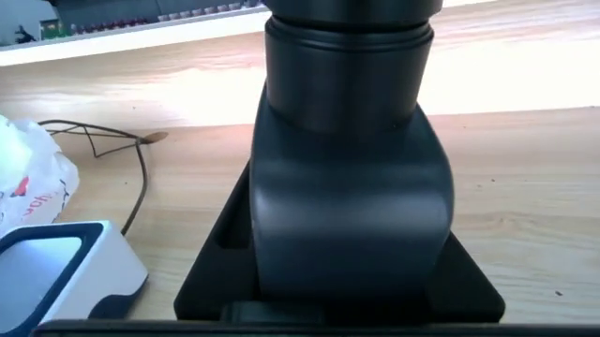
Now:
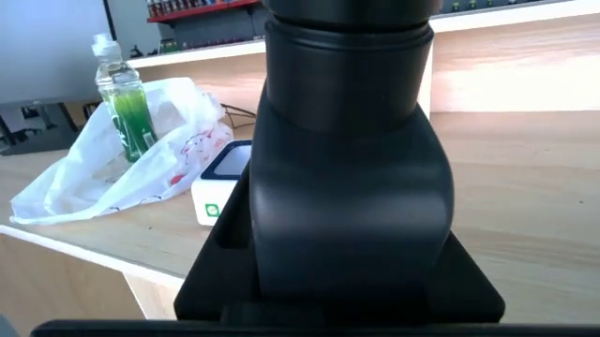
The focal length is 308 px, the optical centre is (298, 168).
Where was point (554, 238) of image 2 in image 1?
out of view
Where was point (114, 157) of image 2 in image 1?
out of view
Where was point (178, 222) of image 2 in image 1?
out of view
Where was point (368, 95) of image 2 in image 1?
on the gripper
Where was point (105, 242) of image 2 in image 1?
out of view
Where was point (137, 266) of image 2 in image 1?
out of view
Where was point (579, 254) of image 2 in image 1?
out of view
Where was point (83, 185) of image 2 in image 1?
out of view
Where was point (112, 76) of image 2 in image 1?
out of view
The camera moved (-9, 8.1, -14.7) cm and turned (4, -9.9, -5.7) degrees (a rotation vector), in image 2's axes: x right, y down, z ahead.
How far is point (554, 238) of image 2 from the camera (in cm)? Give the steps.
In image 1: out of view, so can't triangulate
Estimated depth ≈ 27.5 cm
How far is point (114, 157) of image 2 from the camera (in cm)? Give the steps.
In image 1: out of view, so can't triangulate
Estimated depth ≈ 57.4 cm
